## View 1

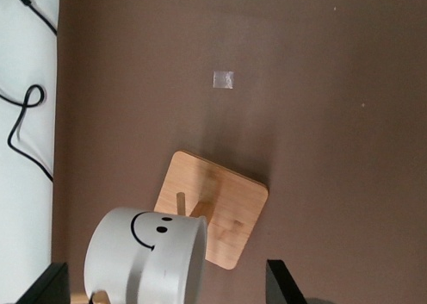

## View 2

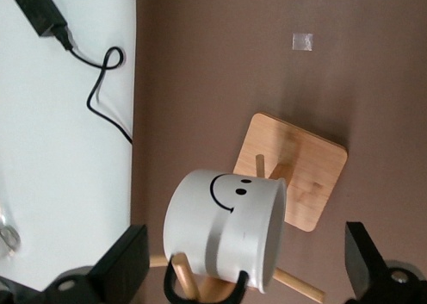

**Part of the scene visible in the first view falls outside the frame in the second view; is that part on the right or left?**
right

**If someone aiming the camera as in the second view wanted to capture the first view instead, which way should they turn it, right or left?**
right

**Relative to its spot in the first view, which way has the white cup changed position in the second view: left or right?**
right

